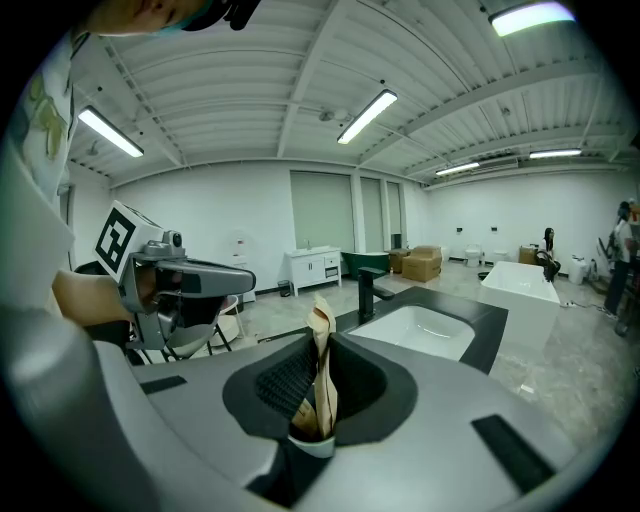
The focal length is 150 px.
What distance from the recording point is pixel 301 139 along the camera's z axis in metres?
2.589

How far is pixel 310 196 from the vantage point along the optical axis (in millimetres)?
3474

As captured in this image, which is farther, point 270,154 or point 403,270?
point 403,270

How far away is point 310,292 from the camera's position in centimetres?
316.0

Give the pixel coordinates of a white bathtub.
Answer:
[519,284]

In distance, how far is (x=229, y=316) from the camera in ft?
5.755

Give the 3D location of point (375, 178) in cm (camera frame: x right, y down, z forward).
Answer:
(159.6, -241.9, 415.8)

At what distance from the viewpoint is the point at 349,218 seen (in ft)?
13.056

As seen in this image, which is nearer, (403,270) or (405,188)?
(403,270)

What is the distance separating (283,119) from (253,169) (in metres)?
1.302

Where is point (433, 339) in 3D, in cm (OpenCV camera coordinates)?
(41.0, 30.4, 44.7)

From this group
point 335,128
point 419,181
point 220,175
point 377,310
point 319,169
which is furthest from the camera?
point 419,181

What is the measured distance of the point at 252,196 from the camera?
2.918 metres

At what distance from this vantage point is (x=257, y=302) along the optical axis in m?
2.831

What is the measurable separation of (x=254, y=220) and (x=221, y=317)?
205.0cm

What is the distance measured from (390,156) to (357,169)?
976mm

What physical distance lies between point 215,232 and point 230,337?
2213 mm

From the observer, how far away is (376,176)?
4.101 meters
